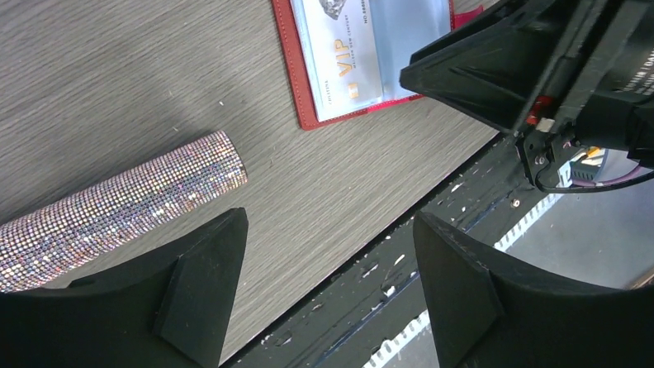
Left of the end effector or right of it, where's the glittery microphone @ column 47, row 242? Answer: Left.
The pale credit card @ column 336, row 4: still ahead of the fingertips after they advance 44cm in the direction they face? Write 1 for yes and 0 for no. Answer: 0
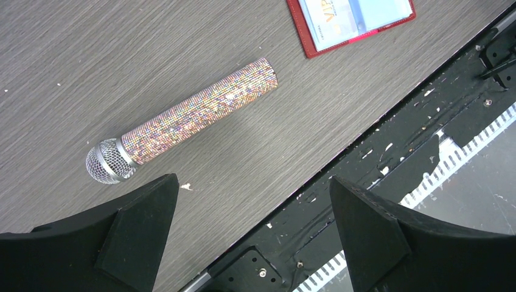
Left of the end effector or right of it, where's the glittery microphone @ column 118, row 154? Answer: Left.
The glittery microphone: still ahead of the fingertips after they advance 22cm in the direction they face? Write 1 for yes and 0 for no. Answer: 0
